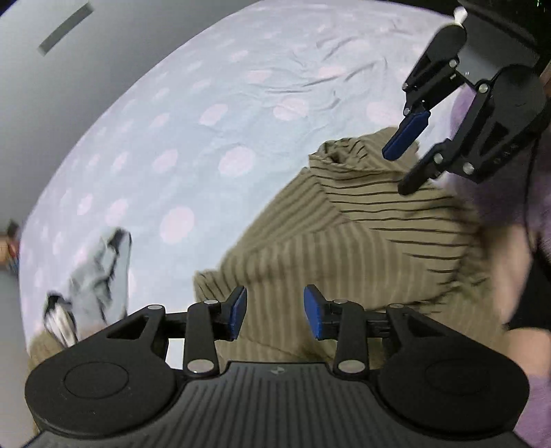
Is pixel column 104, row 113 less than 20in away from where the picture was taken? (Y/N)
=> N
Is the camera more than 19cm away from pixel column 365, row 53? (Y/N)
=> Y
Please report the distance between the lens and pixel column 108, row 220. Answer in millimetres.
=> 407mm
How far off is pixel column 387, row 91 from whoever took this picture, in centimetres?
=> 35.1cm
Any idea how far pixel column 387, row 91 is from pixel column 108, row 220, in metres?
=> 0.556m
